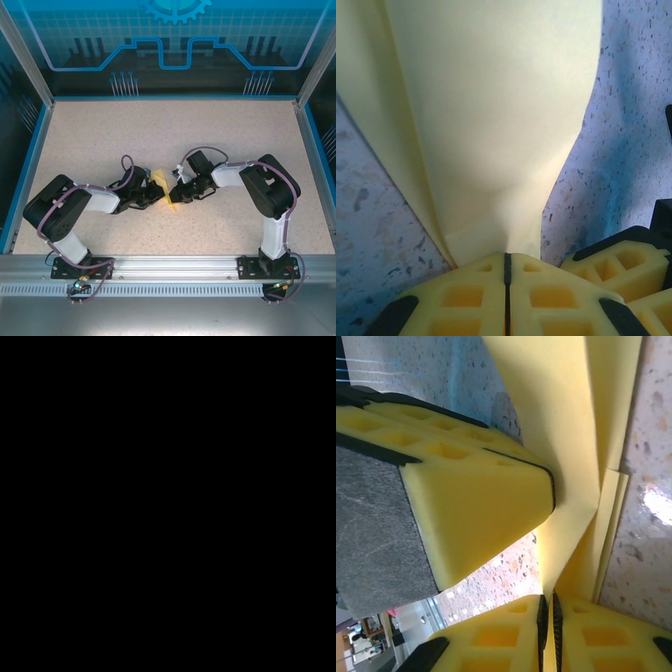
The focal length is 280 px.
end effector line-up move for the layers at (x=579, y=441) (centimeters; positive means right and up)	0.8, 5.6
